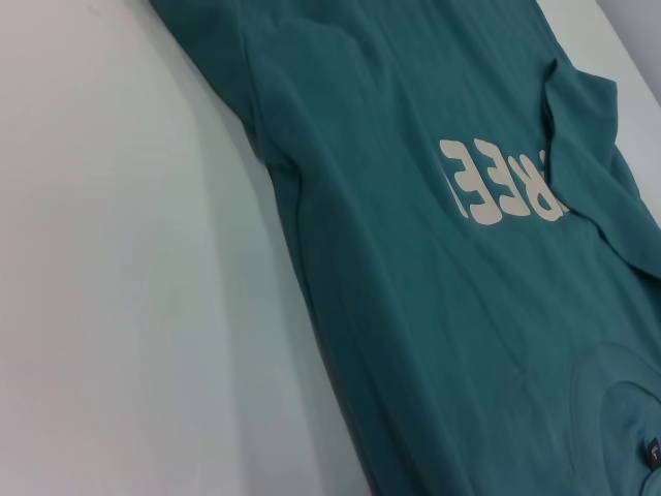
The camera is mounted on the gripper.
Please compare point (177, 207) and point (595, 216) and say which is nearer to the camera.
point (177, 207)
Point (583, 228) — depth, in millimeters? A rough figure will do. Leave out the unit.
439
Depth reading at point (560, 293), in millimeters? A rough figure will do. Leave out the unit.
370
